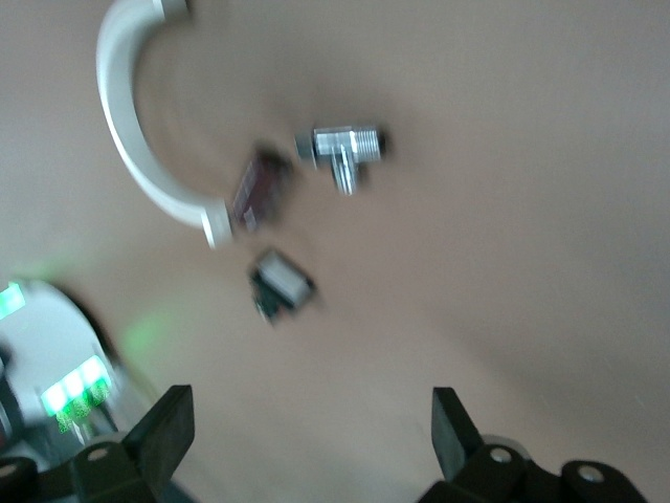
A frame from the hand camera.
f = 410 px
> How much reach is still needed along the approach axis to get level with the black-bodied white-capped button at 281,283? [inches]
About 6.7 inches.
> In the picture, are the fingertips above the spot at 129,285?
No.
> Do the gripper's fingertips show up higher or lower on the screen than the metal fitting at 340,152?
Lower.
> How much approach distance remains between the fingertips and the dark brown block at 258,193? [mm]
About 146 millimetres.
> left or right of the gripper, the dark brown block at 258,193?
Left.
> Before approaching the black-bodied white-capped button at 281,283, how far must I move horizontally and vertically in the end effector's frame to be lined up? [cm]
Left: 3.7 centimetres and up: 2.5 centimetres.
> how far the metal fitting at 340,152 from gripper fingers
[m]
About 0.163 metres.
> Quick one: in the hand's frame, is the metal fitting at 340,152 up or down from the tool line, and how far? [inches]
Up: 4.7 inches.
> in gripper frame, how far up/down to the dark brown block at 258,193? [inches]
Up: 3.8 inches.
